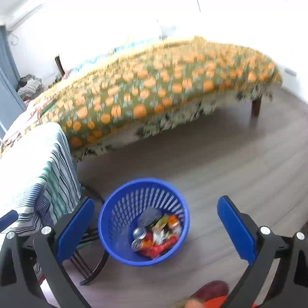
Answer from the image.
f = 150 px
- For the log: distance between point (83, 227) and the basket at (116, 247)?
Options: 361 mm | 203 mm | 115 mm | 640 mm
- 361 mm
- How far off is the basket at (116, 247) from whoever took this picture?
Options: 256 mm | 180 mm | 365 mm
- 365 mm
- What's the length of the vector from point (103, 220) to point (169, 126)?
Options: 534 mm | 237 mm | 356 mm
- 534 mm
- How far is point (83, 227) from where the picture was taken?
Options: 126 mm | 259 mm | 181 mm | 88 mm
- 88 mm
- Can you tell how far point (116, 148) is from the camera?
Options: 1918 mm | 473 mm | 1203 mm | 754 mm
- 754 mm
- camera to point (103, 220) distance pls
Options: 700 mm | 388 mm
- 388 mm
